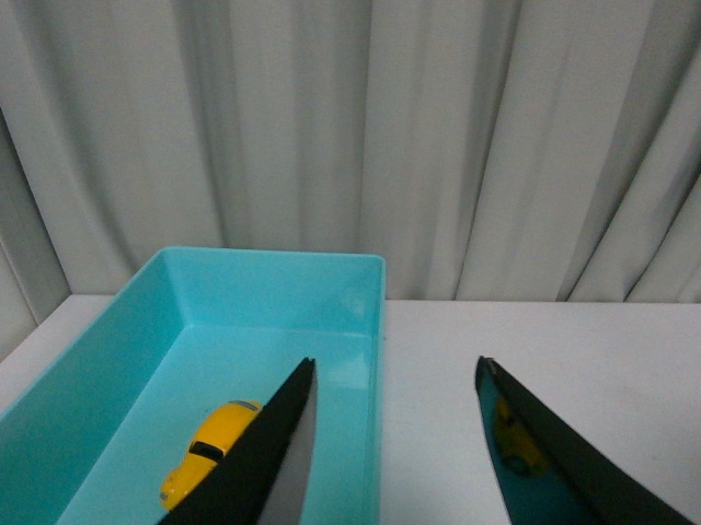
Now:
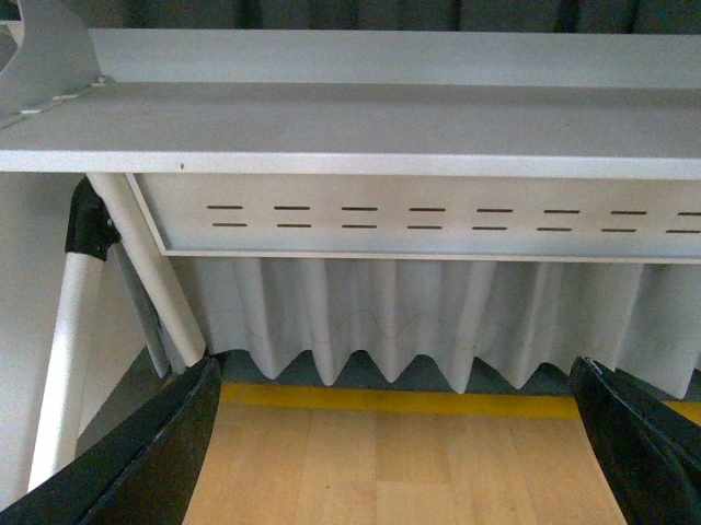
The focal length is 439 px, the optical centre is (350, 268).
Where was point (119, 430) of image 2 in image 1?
on the gripper
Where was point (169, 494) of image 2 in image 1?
on the gripper
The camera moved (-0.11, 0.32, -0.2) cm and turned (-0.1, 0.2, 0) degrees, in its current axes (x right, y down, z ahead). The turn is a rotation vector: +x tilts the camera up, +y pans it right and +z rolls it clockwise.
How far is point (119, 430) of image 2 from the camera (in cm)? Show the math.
Match in image 1: it moves with the camera, so can't triangulate
Depth by eye ≈ 7.5 cm
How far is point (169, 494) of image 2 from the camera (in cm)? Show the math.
Match in image 1: it moves with the camera, so can't triangulate
Depth by eye ≈ 7.8 cm
